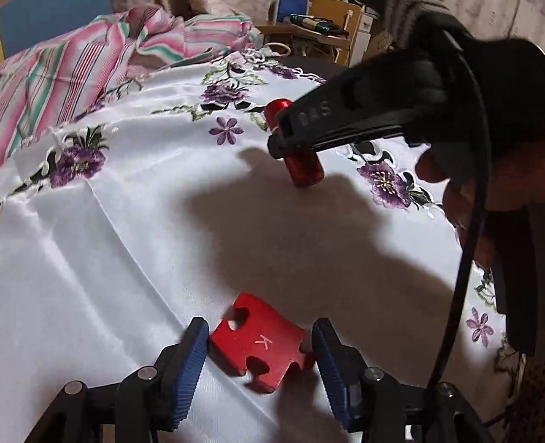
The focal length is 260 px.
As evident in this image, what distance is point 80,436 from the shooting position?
3.5cm

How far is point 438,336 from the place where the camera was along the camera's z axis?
0.12 meters

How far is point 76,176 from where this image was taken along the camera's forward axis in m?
0.18

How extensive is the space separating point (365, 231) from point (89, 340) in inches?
7.22

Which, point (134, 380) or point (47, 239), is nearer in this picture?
point (134, 380)

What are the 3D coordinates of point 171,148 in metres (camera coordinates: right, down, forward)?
(-0.085, -0.065, 0.207)

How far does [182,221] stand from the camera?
15.8 cm

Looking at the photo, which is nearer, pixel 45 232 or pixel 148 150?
pixel 45 232

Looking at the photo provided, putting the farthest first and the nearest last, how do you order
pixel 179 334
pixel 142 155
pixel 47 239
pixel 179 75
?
pixel 179 75
pixel 142 155
pixel 47 239
pixel 179 334

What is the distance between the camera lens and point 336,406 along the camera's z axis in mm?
68

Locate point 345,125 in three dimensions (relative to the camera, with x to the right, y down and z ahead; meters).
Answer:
(0.025, -0.034, 0.083)

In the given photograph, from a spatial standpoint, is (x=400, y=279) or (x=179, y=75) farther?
(x=179, y=75)

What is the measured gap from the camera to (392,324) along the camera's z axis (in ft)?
0.42

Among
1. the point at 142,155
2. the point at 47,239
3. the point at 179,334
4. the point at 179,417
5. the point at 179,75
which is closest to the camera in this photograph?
the point at 179,417

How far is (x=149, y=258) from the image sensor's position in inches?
5.37

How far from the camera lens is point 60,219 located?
0.14 m

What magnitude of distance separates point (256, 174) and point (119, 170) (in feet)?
0.37

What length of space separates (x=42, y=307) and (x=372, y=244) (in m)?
0.22

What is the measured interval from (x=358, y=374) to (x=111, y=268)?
0.14m

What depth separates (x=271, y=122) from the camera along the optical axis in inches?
7.25

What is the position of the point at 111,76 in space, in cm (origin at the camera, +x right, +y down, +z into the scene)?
(-25.7, -25.1, 32.1)

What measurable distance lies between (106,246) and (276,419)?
13.7 cm
